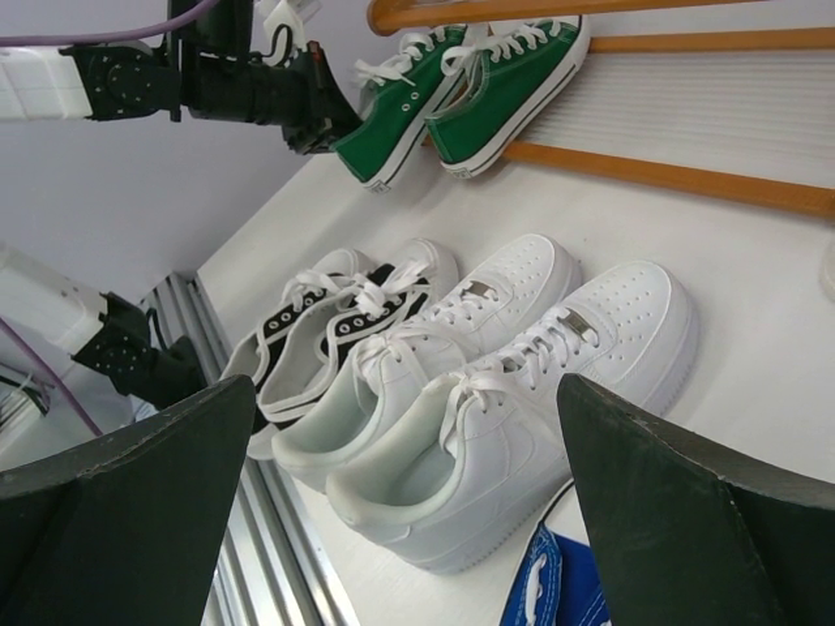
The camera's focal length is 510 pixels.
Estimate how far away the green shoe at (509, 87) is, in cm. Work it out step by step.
True size ≈ 10.2 cm
Edge pixels: (466, 47), (537, 113)
Size in the image = √((537 − 466)² + (113 − 47)²) = 97 px
Distance from the camera = focal length × true size / size in the image = 510 × 10.2 / 97 = 53.6 cm
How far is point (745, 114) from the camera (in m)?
0.443
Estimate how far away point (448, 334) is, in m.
0.373
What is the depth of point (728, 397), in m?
0.333
